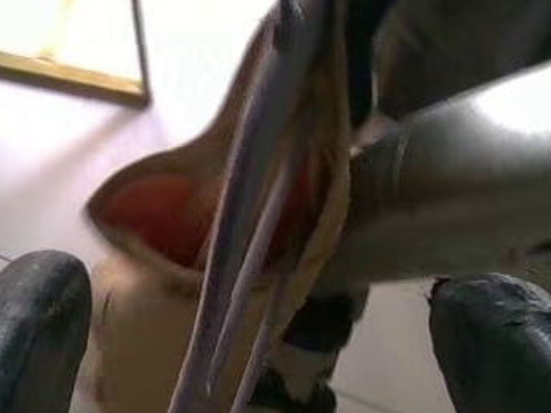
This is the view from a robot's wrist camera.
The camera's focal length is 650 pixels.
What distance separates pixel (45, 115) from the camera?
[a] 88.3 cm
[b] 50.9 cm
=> [a]
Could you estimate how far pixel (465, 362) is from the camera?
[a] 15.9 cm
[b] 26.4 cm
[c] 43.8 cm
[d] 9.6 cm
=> [d]
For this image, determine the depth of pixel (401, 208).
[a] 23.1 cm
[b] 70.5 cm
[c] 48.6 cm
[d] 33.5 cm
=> [d]
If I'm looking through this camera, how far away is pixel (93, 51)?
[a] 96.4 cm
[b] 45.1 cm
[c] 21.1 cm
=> [a]
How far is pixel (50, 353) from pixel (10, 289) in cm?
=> 1.0 cm
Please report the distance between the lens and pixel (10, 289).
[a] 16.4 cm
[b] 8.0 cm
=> [b]
